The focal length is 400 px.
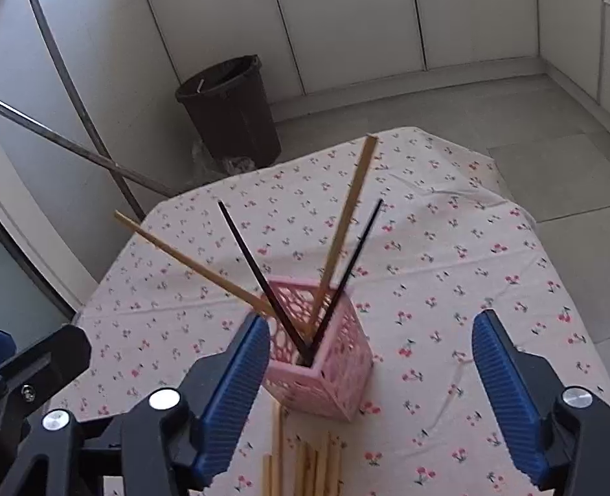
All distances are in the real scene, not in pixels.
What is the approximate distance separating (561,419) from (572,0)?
1.13 m

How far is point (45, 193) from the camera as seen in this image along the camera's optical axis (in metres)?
0.64

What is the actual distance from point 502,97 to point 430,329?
1045mm

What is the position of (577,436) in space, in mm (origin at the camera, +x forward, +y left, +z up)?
(59, -51, -39)

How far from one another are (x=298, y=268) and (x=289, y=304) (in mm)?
136

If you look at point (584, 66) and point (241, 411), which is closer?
point (241, 411)

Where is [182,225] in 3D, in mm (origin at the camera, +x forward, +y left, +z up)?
(591, 187, 33)

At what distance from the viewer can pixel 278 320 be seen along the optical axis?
30.7cm

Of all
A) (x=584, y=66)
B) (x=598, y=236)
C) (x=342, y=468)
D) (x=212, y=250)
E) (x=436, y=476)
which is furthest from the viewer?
(x=584, y=66)

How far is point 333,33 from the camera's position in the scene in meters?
1.09

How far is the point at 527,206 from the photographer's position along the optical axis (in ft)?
2.45

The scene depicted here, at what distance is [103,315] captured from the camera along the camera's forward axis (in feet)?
1.67

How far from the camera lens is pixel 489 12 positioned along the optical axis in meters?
0.98

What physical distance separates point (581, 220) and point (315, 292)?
0.67 metres

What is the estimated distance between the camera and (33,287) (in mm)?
497

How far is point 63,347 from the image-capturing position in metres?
0.12

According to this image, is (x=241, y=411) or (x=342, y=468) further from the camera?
(x=342, y=468)

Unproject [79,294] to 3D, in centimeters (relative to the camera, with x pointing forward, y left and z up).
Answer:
(57.4, 36.9, -8.0)

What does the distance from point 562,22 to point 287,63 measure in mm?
851

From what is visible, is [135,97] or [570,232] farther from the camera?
[135,97]

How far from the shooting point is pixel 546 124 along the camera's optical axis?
0.92m

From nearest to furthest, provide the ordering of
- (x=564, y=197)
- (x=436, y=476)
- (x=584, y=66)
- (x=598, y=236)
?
(x=436, y=476) → (x=598, y=236) → (x=564, y=197) → (x=584, y=66)

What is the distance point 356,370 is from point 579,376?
0.19 m
